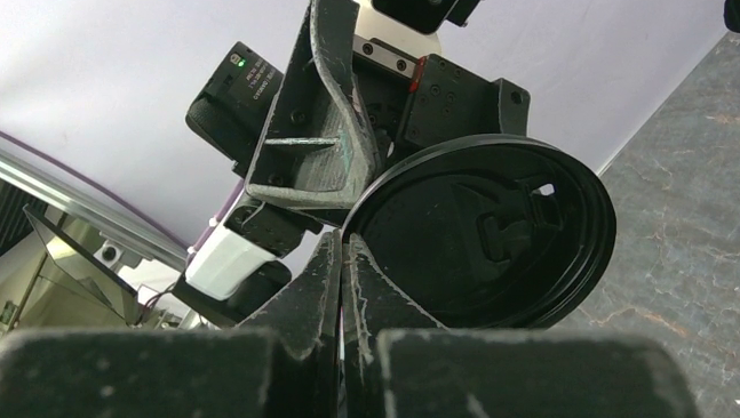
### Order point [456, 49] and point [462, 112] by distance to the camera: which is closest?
Pretty sure it's point [462, 112].

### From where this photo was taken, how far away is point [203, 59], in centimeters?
Roughly 73.1 cm from the viewpoint.

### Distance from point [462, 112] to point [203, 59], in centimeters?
Estimated: 58.6 cm.

